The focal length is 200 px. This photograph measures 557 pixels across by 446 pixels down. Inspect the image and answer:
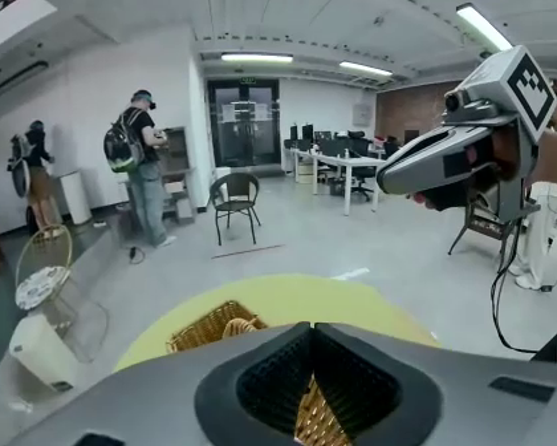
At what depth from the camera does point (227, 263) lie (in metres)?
1.839

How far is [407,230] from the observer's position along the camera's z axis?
2106 millimetres

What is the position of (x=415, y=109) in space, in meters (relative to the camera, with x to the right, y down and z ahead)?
(3.265, -2.834, 3.789)

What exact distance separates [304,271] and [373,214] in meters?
1.594

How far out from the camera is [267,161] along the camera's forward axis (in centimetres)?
542.9

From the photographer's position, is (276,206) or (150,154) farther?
(276,206)

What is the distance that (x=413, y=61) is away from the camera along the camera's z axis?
3002mm

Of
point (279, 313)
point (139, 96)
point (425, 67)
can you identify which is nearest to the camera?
point (279, 313)

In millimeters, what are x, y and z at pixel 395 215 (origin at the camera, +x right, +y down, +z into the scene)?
(1651, -107, 2515)

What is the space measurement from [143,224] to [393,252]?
2.710 metres

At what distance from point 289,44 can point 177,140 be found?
269.0 cm

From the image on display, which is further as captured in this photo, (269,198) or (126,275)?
(269,198)

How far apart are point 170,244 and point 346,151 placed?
244.6cm

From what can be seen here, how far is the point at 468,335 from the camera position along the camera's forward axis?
802 mm

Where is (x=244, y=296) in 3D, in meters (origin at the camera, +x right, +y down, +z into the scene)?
(-0.082, 0.172, 0.455)

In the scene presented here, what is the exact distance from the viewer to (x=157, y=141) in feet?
5.829

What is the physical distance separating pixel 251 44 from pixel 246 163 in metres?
2.920

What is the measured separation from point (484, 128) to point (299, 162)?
453.3 cm

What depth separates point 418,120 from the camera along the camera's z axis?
377.7cm

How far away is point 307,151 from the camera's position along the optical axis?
144.77 inches

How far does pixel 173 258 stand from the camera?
78.03 inches

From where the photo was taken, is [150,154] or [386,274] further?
[150,154]

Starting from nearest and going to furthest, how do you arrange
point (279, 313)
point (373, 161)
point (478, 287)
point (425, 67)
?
point (279, 313) → point (478, 287) → point (373, 161) → point (425, 67)
